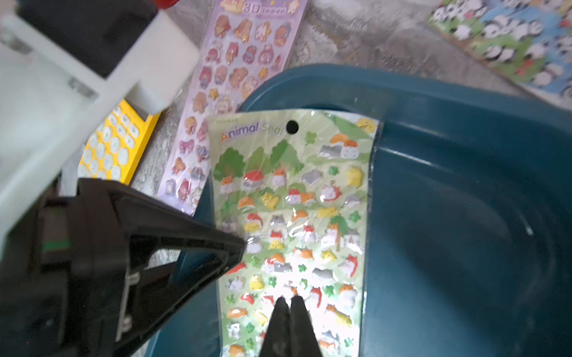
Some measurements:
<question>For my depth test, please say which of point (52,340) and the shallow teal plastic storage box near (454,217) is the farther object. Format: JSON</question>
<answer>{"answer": "shallow teal plastic storage box near (454,217)"}</answer>
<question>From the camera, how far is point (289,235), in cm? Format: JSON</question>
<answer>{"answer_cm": 16}</answer>
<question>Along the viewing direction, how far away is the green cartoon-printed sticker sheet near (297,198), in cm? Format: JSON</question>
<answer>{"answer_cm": 15}</answer>
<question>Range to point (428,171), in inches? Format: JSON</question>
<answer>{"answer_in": 6}</answer>
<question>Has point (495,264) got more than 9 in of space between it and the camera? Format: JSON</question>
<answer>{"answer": false}</answer>
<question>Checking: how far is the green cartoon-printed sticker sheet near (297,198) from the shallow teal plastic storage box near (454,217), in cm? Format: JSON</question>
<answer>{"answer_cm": 9}</answer>
